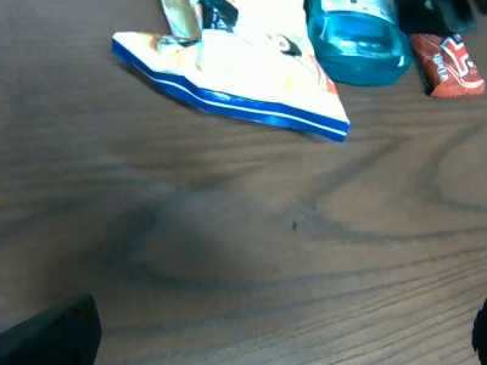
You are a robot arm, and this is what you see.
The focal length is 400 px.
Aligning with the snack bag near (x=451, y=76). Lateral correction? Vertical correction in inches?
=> Right: 5.0 inches, up: 0.4 inches.
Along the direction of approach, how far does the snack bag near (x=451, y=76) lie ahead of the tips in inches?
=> 9.2 inches.
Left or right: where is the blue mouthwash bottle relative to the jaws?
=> Right.
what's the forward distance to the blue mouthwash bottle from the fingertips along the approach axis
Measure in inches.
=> 8.4 inches.
